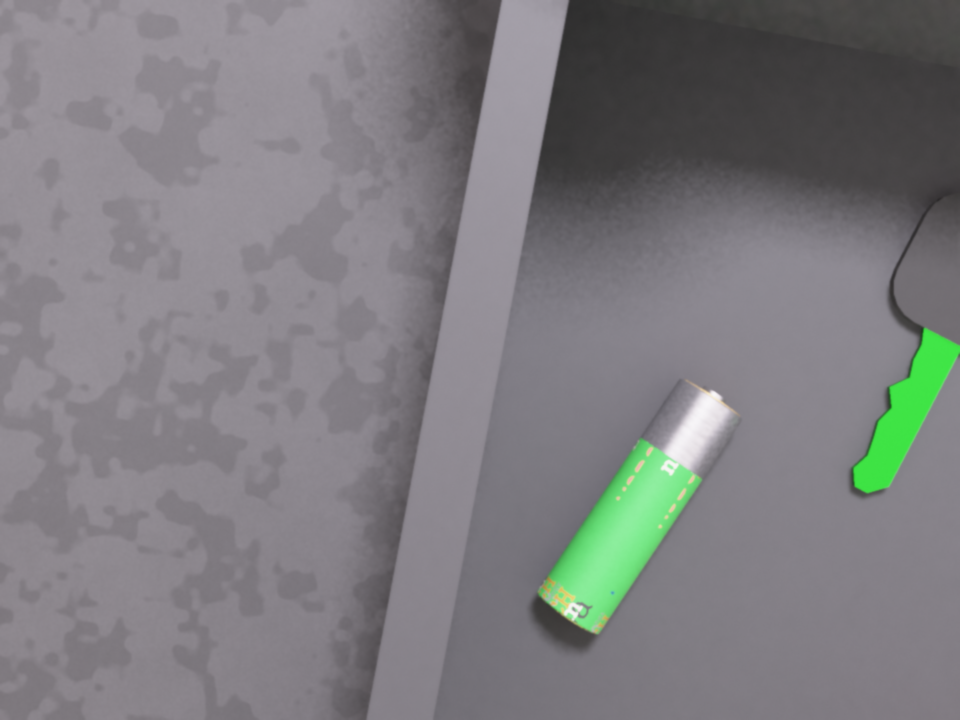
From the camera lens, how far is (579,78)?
13.71 inches

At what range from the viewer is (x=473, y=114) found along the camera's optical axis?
1.153 feet

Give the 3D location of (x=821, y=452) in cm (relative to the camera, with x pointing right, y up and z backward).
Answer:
(6.7, -1.8, -34.9)

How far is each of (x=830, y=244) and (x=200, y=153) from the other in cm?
12.5

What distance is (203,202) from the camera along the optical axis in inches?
13.84

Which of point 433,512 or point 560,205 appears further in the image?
point 560,205

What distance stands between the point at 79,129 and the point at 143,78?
16 millimetres

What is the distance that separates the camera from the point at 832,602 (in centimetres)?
34.9

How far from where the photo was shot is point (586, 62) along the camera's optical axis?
0.348 metres

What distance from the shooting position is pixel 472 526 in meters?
0.349

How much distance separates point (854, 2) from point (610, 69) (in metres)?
0.056

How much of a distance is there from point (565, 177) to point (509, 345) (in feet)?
0.114

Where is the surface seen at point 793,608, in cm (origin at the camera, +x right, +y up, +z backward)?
(6.1, -4.9, -34.9)

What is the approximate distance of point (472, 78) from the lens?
0.351m

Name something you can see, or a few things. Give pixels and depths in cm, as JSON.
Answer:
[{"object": "battery", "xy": [639, 505], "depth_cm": 33.5}]

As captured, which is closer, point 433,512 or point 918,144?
point 433,512

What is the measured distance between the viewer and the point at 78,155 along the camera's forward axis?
0.352m
